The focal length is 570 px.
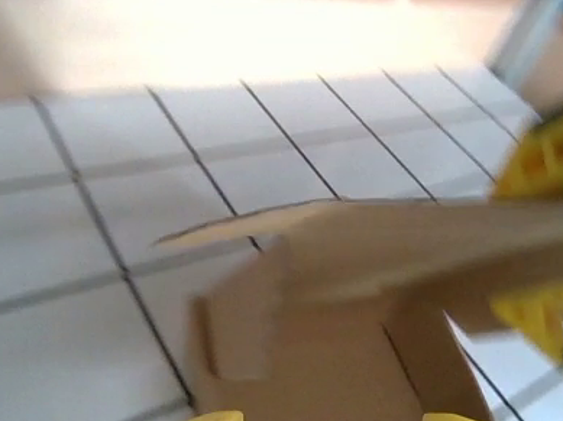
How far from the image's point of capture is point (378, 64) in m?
0.689

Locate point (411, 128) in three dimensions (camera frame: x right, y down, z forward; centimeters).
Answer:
(14.5, -9.1, 62.9)

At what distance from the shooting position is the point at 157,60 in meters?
0.528

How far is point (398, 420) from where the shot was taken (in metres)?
0.359

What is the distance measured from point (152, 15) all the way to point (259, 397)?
12.96 inches

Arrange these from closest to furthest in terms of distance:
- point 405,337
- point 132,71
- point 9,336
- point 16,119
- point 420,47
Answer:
point 9,336, point 405,337, point 16,119, point 132,71, point 420,47

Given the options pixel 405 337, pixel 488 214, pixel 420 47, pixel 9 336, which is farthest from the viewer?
pixel 420 47

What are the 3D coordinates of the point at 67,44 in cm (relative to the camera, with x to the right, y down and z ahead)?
(-17.0, -13.3, 47.5)

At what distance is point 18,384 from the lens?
320 millimetres

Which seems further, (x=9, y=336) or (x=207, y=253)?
(x=207, y=253)

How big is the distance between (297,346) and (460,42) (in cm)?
52.7

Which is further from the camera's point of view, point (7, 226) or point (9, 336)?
point (7, 226)

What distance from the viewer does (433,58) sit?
73.5cm

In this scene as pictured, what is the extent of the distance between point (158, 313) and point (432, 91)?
0.478 metres

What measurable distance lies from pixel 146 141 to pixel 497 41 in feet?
1.750

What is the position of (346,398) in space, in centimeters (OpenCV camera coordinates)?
(4.2, 12.1, 36.1)

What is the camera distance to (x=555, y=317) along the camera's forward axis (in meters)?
0.179

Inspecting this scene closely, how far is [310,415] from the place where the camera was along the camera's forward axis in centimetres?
34.6

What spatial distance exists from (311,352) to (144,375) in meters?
0.109

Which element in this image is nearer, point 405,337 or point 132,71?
point 405,337

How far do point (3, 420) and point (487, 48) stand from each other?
72.8cm

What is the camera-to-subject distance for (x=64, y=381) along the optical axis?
327mm

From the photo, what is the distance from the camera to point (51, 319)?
13.91 inches
